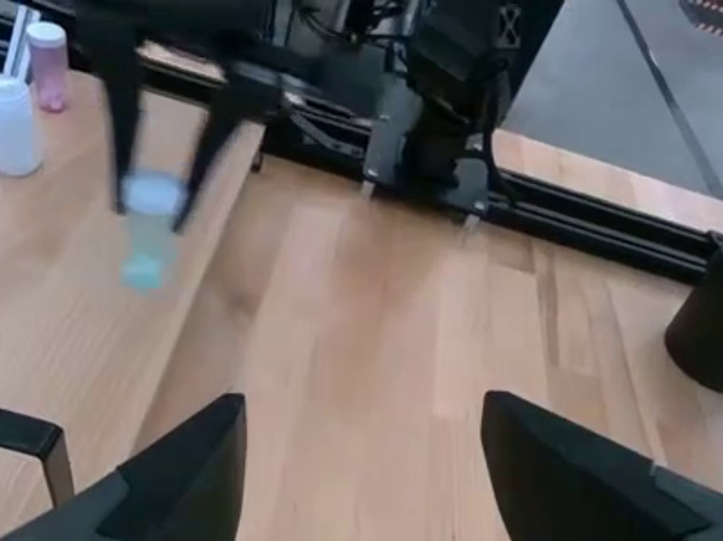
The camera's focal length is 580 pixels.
The white bottle at column 2, row 91: lateral and vertical shift needed to align the TCP?
(A) right: 22.3 centimetres; up: 6.5 centimetres
(B) right: 22.3 centimetres; down: 6.5 centimetres
(C) left: 22.3 centimetres; up: 6.5 centimetres
(D) left: 22.3 centimetres; down: 6.5 centimetres
(C) left: 22.3 centimetres; up: 6.5 centimetres
would 13 centimetres of forward travel leave the gripper short of the white bottle at column 2, row 91
(A) No
(B) Yes
(B) Yes
